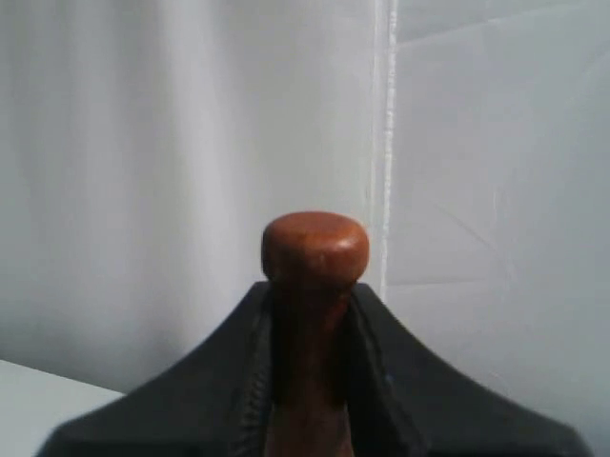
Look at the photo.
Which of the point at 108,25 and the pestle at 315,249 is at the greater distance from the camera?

The point at 108,25.

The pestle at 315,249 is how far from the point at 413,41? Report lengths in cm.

~41.5cm.

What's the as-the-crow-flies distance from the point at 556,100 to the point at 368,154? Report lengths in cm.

~17.7cm.

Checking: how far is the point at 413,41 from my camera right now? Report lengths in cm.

~46.4cm.

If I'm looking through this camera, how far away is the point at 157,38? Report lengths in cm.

~55.9cm.

